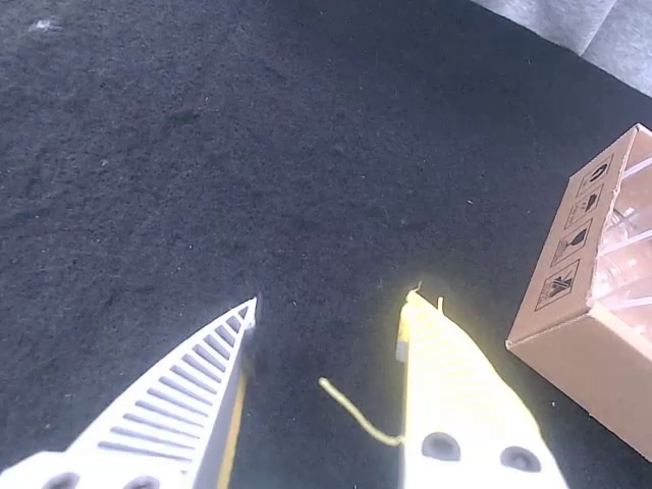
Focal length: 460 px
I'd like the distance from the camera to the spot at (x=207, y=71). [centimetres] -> Close to 25.5 centimetres.
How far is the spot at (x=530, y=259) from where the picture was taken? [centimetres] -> Maybe 25.8 centimetres.
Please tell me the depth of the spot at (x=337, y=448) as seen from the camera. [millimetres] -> Looks like 178 millimetres.
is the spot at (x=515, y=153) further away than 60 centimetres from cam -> no
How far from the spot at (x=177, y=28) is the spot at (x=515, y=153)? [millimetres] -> They're about 222 millimetres apart.
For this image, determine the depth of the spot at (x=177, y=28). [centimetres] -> Its depth is about 26.4 centimetres.
